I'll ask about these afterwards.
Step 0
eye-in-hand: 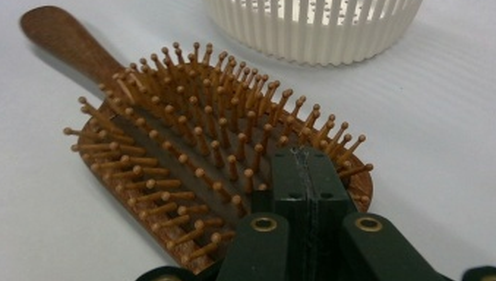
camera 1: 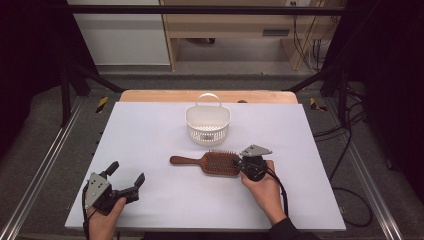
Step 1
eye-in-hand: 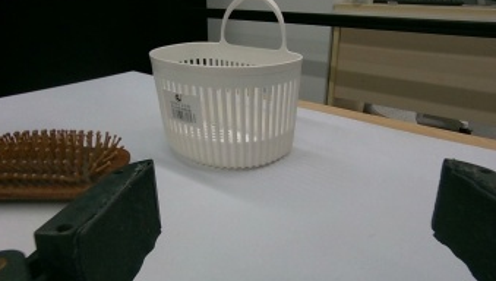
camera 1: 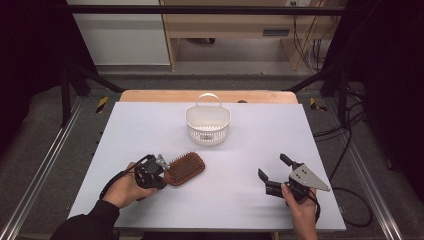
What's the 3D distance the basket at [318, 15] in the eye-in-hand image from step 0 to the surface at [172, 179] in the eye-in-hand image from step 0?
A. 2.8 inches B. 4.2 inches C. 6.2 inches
B.
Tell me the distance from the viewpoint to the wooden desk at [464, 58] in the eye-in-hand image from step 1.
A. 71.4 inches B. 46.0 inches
B.
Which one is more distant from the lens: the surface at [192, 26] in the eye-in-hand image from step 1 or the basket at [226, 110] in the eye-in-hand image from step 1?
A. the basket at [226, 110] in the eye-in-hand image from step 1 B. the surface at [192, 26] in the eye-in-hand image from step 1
B.
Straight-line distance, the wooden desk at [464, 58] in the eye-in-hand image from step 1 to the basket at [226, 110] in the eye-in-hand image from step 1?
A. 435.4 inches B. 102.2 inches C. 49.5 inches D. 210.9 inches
C.
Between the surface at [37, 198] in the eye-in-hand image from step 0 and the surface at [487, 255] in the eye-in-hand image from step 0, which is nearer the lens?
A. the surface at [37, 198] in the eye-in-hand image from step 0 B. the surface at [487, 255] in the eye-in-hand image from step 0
B.
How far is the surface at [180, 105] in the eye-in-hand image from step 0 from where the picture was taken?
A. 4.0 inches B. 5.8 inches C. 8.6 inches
B.
